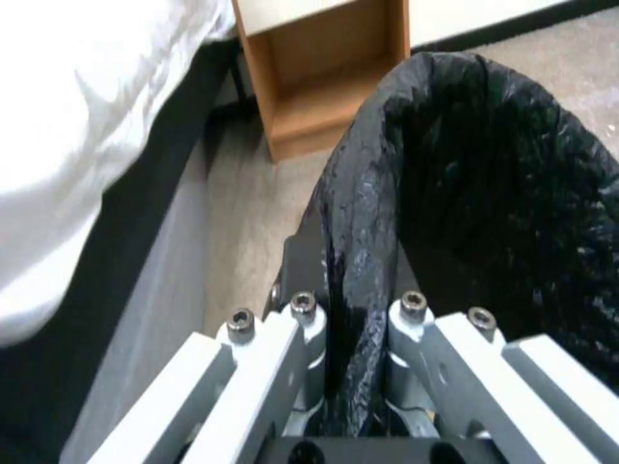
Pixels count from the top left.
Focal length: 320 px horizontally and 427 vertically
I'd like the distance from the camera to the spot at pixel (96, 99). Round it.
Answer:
30 cm
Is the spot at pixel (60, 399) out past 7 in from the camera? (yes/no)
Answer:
yes
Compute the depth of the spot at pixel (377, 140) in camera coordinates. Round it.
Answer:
12 cm
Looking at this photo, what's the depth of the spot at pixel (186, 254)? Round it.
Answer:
59 cm
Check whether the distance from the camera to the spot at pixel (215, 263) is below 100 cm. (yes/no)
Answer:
yes
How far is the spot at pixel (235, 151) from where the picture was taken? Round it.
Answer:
102 cm
